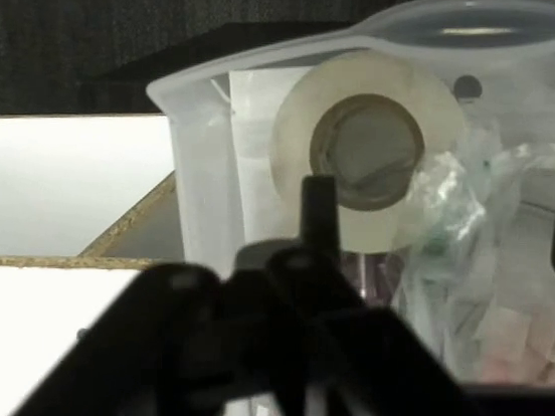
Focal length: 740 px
Question: Could you estimate how far the point at x=549, y=91 is from the camera (cm)? Round it. Say it as you would aloud.
Answer: nineteen centimetres

Question: For this image, is the camera closer to the point at x=241, y=107 or not, when compared with the point at x=500, y=53? True or false?
Answer: false

Question: Is the camera more than 70 centimetres away from the point at x=8, y=41? True or false?
Answer: true

Question: How far is the point at x=50, y=234 from where the picture was taken (cm)? Round it. Say it as you would aloud.
Answer: sixty-seven centimetres

